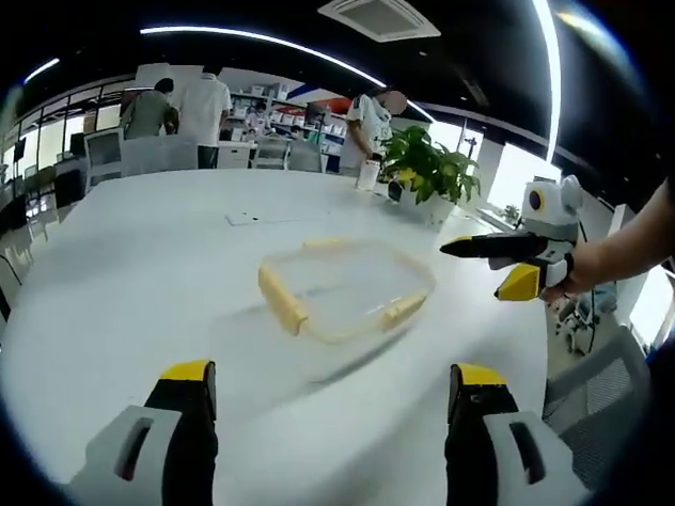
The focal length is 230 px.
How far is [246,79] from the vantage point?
156.14 inches

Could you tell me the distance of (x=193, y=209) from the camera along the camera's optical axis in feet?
1.38

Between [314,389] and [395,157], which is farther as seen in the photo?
[395,157]

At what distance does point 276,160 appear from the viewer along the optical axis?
9.016 ft

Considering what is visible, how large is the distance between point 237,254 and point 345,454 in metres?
0.29

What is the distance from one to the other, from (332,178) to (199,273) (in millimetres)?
957

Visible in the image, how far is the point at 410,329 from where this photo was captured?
10.33 inches

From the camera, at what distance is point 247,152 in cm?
255.0

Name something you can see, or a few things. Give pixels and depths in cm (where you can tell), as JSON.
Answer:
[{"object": "plant", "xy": [424, 168], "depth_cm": 66.7}, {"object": "container", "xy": [344, 290], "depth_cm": 30.3}, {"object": "table", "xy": [136, 274]}]

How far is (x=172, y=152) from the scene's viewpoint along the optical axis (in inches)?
34.37

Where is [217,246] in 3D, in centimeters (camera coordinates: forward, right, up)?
(32.0, -18.8, 1.2)

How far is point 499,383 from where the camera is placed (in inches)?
2.47

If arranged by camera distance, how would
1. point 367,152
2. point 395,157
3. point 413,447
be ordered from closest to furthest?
point 413,447, point 395,157, point 367,152

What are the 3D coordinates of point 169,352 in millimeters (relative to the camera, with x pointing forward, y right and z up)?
(146, -151, -88)

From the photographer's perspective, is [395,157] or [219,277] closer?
[219,277]

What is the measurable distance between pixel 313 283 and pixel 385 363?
0.465 feet

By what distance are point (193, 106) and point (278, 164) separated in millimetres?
1420

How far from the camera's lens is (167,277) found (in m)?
0.23
